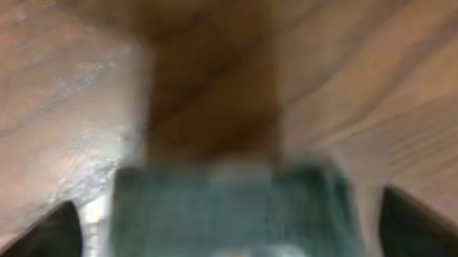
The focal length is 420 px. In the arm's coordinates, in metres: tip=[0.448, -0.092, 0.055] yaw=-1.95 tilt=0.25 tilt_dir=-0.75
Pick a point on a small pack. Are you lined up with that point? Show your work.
Small pack: at (230, 216)
Spot straight below the gripper: (204, 137)
Error right in the picture ≈ 0.008 m
Error up in the picture ≈ -0.024 m
Picture right, in the arm's axes = (cos(yaw), sin(yaw)) = (cos(-1.95), sin(-1.95)) = (-0.370, -0.929)
Picture up, in the arm's axes = (-sin(yaw), cos(yaw)) = (0.929, -0.370)
Move = error right × picture right + error up × picture up = 0.008 × (-0.370, -0.929) + (-0.024) × (0.929, -0.370) = (-0.025, 0.001) m
Target = tip + move = (0.448, -0.092) + (-0.025, 0.001) = (0.423, -0.091) m
Length of the move = √((-0.025)² + 0.001²) = 0.025 m
Lined up (within 0.02 m)? 0.025 ≥ 0.02, so no
